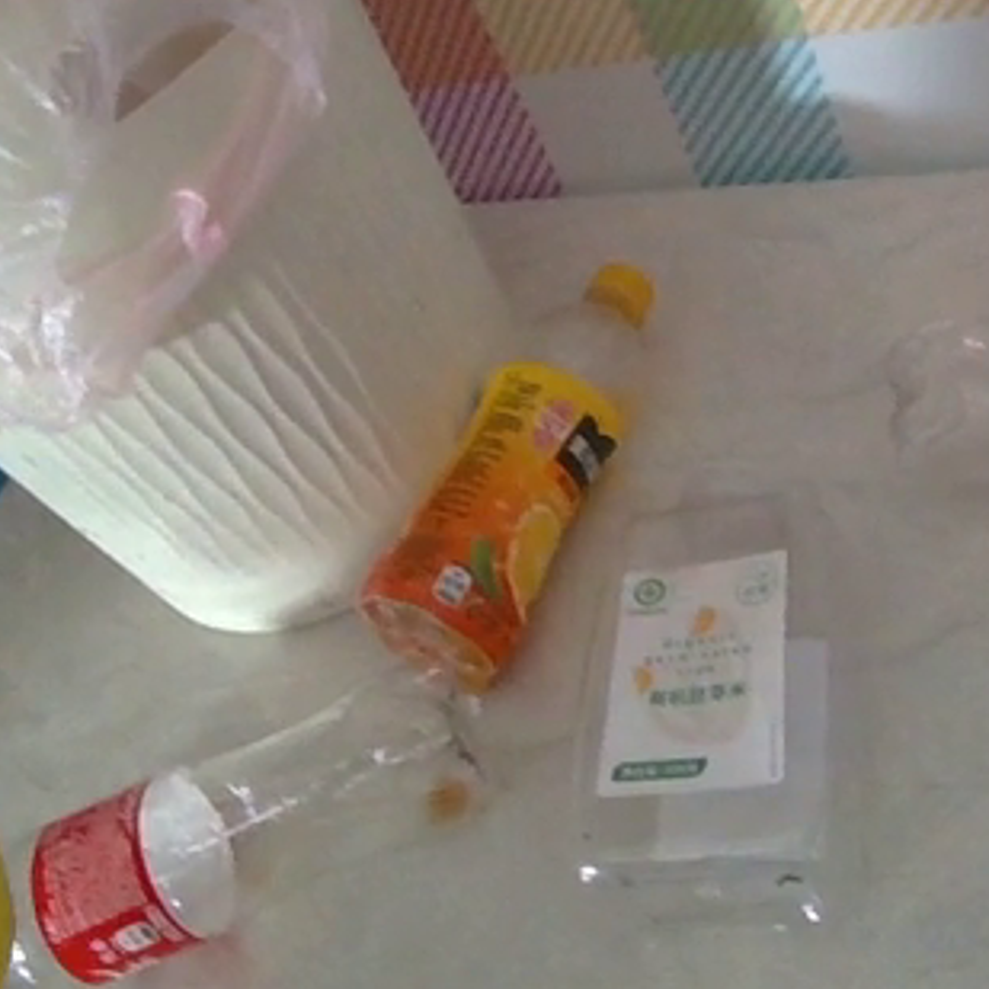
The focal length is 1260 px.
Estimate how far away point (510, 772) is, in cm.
47.1
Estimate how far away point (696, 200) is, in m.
0.682
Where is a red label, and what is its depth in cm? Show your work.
Location: (100, 913)
Endpoints: (76, 814), (133, 967)
Span in pixels = sqrt((133 - 76)^2 + (967 - 814)^2) = 163 px
Physical span ≈ 5.7 cm
Distance = focal length * physical span / span in pixels = 1260 * 5.7 / 163 = 44.1 cm
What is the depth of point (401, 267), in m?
0.506
